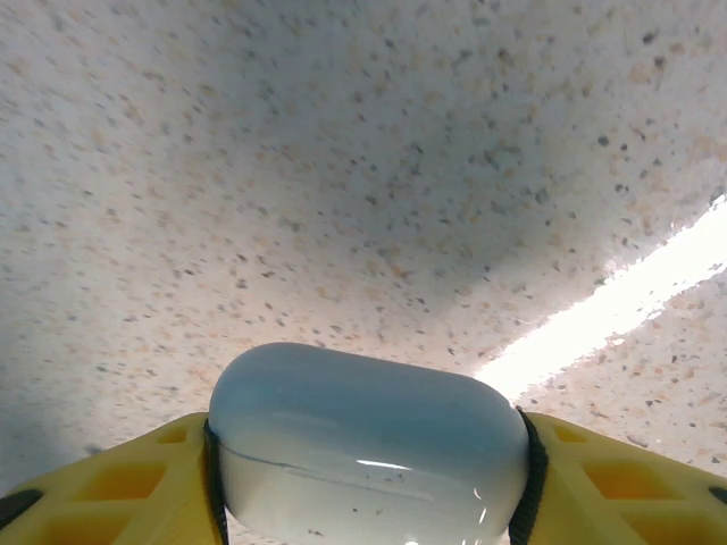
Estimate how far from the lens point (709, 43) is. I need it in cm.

8.8 centimetres

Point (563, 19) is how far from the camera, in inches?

3.7 inches

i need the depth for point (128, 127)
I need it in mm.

140 millimetres

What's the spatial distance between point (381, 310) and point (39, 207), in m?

0.137 metres

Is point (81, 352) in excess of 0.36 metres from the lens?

No

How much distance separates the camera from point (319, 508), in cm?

8.0 centimetres

